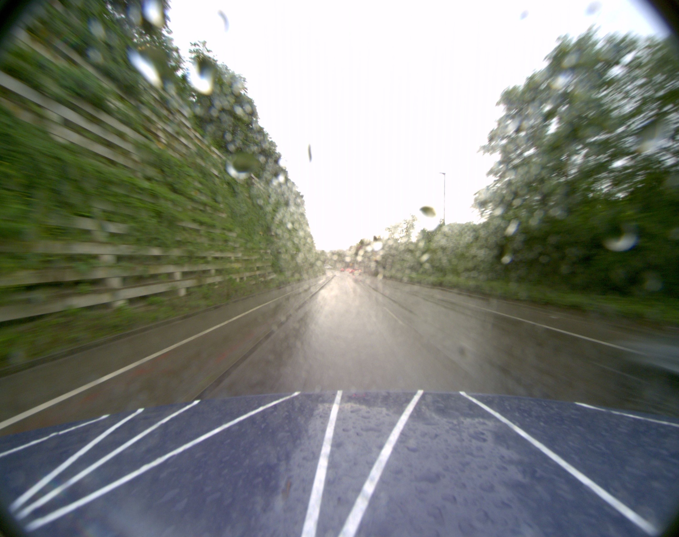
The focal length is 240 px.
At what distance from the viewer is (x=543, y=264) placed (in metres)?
10.2

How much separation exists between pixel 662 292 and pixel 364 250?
55.3m

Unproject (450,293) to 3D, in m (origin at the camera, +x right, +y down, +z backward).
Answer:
(5.96, 1.18, -12.96)

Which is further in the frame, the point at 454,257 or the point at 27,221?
the point at 454,257

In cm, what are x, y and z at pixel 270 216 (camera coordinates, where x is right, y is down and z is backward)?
(-700, -536, -2365)

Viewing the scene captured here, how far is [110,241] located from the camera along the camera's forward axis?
256 inches

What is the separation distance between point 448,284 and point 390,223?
87.3 feet

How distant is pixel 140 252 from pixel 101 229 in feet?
3.70

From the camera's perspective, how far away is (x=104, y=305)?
18.5 ft

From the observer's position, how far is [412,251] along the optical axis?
26.6 meters

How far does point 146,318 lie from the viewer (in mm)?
6195

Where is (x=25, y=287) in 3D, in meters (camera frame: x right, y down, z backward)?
(-5.74, 0.30, -4.33)

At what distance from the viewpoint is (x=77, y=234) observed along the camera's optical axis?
546 centimetres

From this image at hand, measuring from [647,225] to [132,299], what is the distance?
43.8 feet

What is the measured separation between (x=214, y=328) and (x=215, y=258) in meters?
6.09

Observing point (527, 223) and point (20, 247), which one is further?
point (527, 223)

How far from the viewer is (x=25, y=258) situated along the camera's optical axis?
14.6 ft

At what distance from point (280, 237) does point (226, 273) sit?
45.0 feet

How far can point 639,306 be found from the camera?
6098 mm

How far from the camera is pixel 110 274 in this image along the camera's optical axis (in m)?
5.89

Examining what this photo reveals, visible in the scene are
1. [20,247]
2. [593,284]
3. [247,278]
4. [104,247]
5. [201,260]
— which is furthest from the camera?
[247,278]

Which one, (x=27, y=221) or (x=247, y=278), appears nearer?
(x=27, y=221)

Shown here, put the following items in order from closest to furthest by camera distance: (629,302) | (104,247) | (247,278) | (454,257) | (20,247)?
(20,247) → (104,247) → (629,302) → (247,278) → (454,257)
